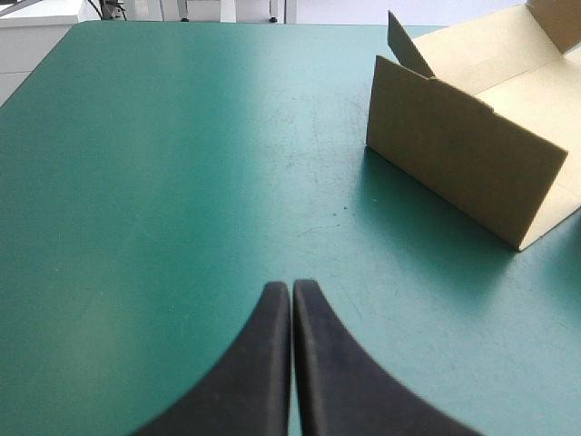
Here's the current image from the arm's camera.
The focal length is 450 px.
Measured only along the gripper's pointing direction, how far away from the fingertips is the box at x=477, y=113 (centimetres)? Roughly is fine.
24cm ahead.
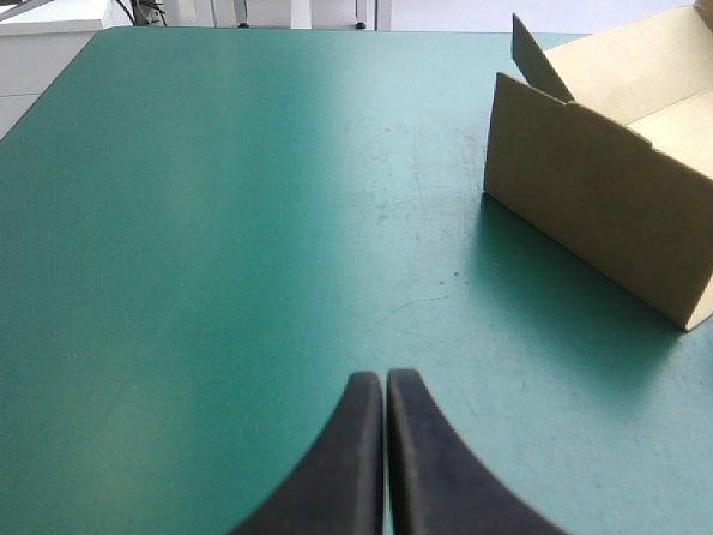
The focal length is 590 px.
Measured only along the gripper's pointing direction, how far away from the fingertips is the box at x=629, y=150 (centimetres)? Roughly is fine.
24cm ahead.
